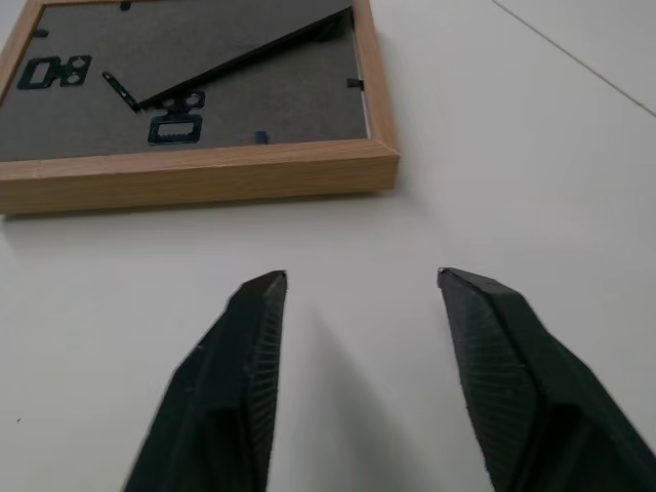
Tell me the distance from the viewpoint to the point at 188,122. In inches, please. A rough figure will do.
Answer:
Roughly 6 inches from the viewpoint.
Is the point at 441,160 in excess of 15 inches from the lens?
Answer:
No.
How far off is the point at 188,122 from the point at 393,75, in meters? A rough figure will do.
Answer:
roughly 0.10 meters
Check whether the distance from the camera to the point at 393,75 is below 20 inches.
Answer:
Yes.
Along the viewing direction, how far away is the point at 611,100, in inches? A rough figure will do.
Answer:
7 inches or so.
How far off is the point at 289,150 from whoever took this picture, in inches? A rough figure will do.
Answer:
Roughly 6 inches.
